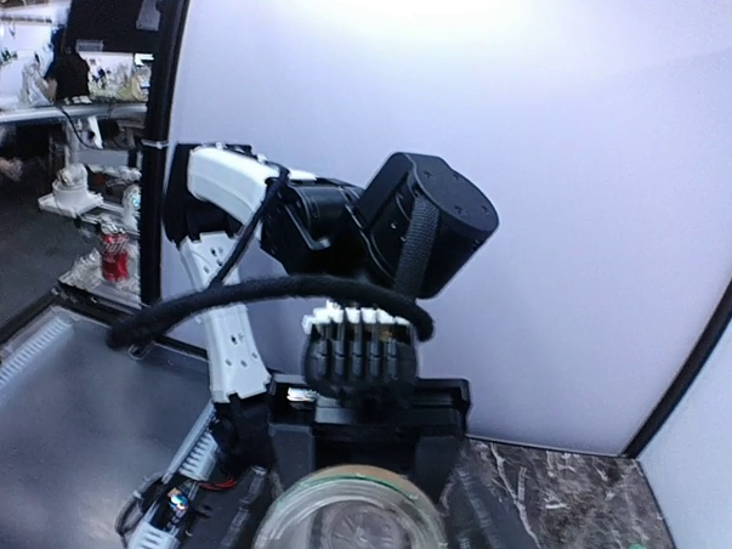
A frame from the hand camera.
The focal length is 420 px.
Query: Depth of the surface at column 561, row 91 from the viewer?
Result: around 479 mm
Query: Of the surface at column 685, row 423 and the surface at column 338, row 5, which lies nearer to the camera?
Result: the surface at column 338, row 5
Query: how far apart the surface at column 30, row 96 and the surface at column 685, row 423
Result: around 3876 mm
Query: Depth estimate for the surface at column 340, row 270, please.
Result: around 269 mm
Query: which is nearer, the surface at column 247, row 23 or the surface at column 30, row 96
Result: the surface at column 247, row 23
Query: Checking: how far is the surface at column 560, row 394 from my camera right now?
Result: around 678 mm
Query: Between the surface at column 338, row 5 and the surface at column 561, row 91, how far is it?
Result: around 315 mm
